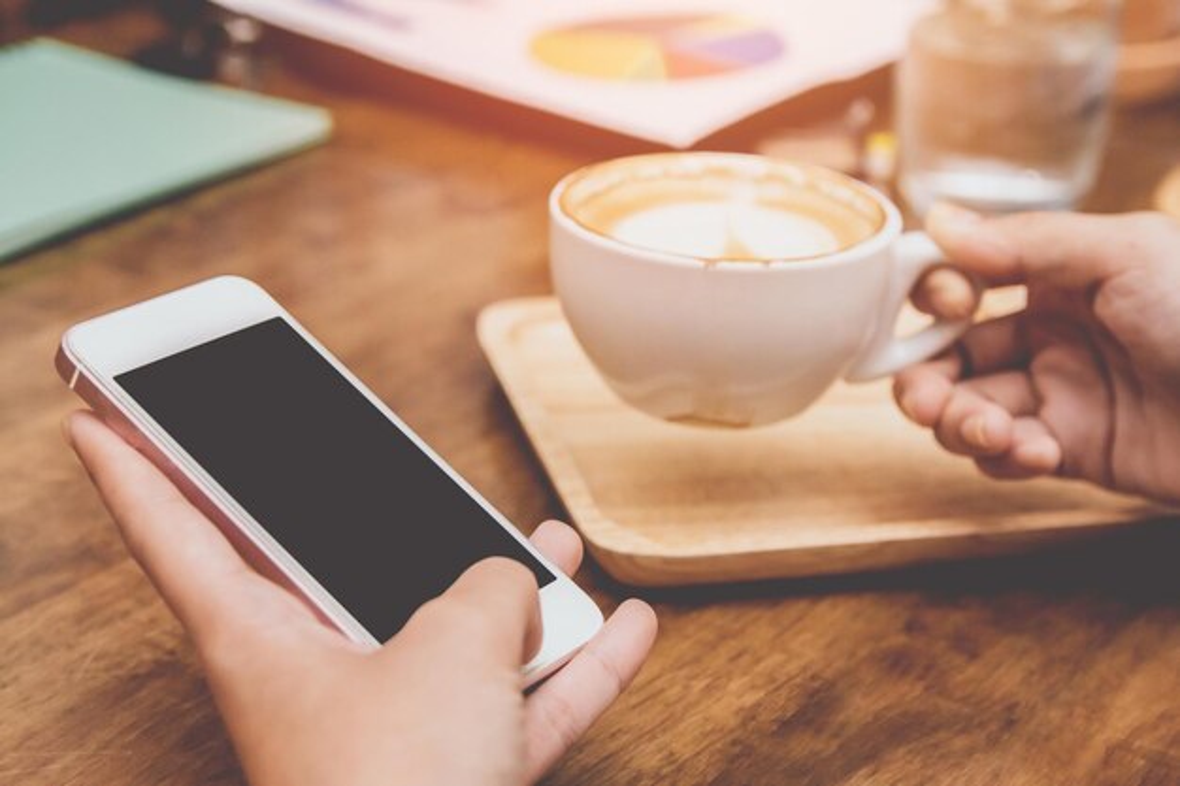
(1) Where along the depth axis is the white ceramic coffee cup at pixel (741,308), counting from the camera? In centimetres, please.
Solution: 51.4 cm
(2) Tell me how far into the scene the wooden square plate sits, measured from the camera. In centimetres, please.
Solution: 57.3 cm
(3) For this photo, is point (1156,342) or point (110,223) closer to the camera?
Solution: point (1156,342)
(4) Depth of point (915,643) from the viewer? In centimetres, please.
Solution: 51.8 cm
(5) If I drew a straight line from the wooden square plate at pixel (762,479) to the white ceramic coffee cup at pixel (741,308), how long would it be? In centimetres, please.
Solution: 7.7 cm
